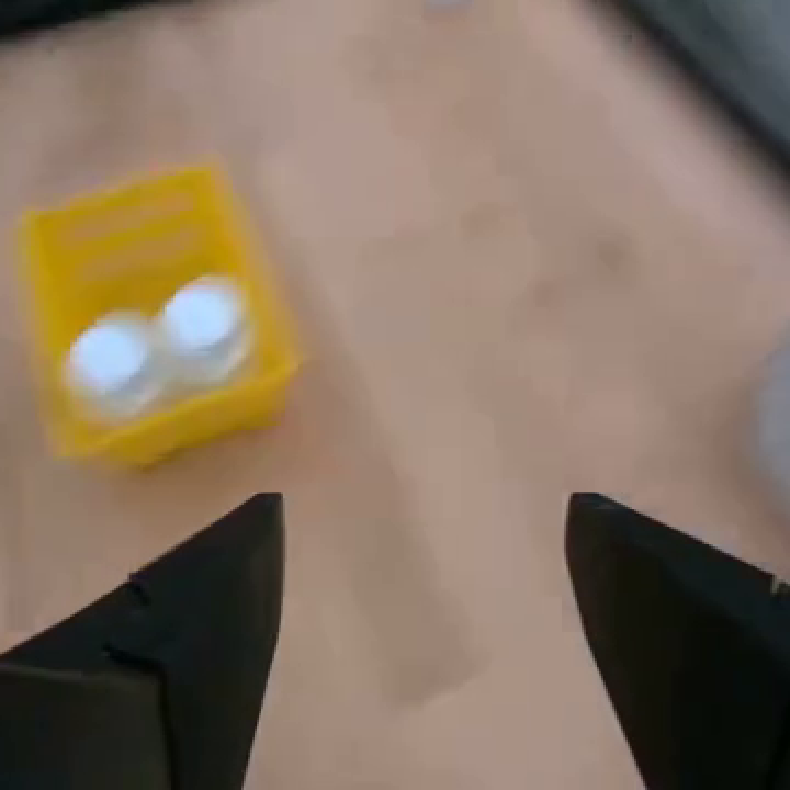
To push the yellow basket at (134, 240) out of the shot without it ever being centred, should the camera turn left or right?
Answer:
right
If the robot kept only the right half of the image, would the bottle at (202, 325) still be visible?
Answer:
no
